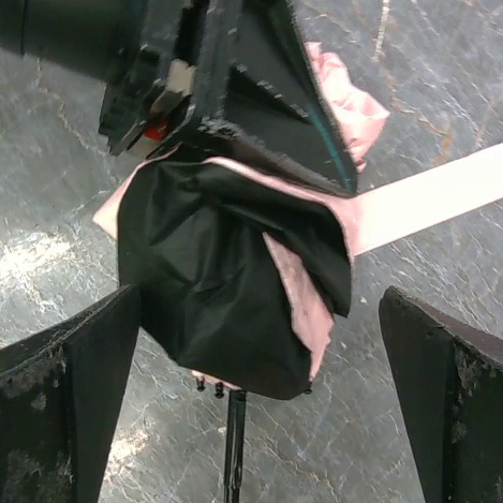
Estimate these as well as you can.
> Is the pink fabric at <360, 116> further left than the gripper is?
No
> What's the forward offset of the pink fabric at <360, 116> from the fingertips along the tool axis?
79 millimeters
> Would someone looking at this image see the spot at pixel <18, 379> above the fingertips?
No
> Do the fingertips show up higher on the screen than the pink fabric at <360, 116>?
No
